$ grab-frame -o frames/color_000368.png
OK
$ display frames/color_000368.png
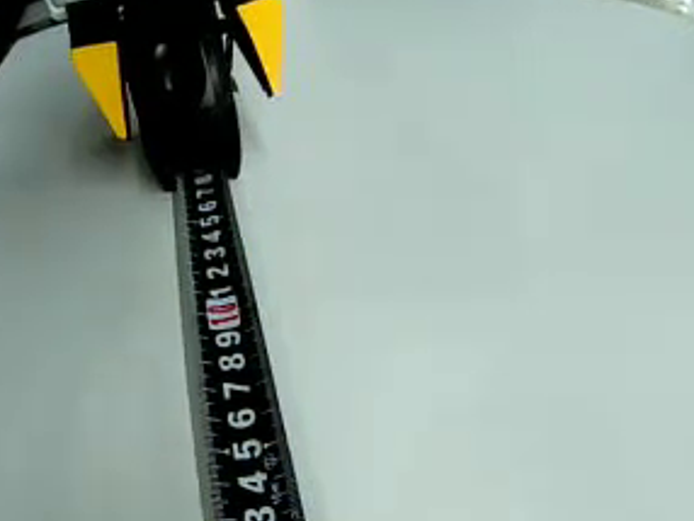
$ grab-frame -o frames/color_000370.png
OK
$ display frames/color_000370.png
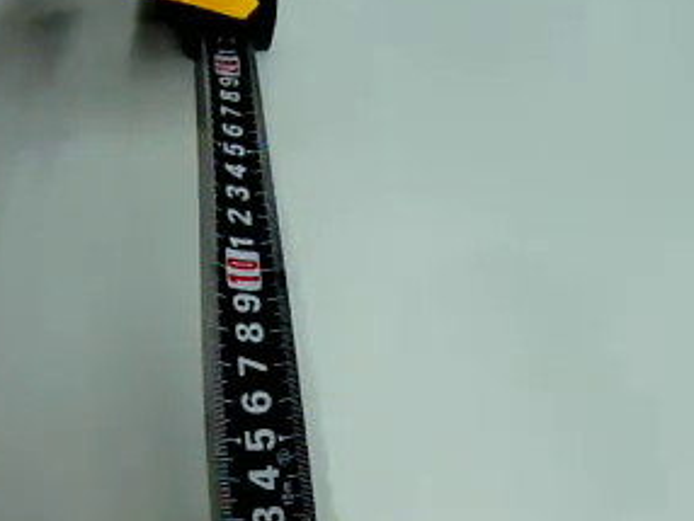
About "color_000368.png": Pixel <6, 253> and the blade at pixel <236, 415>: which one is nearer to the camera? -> the blade at pixel <236, 415>
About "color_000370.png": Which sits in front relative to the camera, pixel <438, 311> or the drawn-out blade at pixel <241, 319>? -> the drawn-out blade at pixel <241, 319>
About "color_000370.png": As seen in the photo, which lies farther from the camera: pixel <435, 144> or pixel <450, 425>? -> pixel <435, 144>
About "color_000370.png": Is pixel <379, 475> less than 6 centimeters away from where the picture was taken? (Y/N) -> N
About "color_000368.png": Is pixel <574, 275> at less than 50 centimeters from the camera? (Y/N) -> Y
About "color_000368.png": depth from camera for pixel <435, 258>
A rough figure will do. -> 20 centimeters
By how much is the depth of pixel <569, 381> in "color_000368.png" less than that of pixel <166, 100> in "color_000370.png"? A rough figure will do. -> 3 centimeters
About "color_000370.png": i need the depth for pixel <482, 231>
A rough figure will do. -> 17 centimeters
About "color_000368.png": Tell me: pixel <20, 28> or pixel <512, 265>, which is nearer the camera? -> pixel <512, 265>
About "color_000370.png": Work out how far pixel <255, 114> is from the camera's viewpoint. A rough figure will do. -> 17 centimeters
